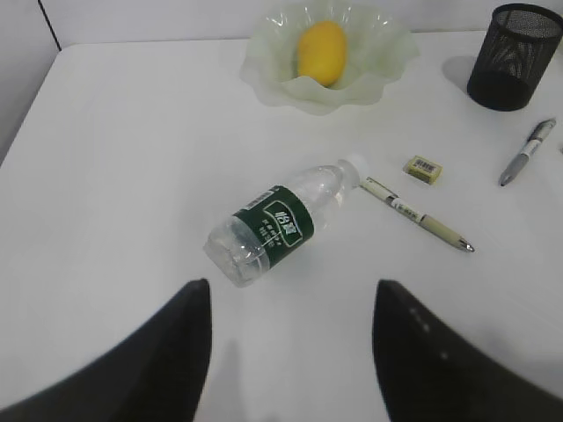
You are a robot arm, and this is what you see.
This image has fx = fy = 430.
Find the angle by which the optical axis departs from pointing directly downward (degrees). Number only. 38
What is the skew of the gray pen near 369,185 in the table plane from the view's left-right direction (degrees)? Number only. 46
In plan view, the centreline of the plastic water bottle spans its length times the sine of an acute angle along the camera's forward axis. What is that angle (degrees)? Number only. 44
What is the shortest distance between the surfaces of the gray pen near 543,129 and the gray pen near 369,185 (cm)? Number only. 9
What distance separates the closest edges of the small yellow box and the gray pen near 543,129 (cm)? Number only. 6
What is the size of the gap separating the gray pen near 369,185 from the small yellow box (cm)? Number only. 4
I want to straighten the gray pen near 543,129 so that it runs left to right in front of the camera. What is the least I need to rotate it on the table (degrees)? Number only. 48
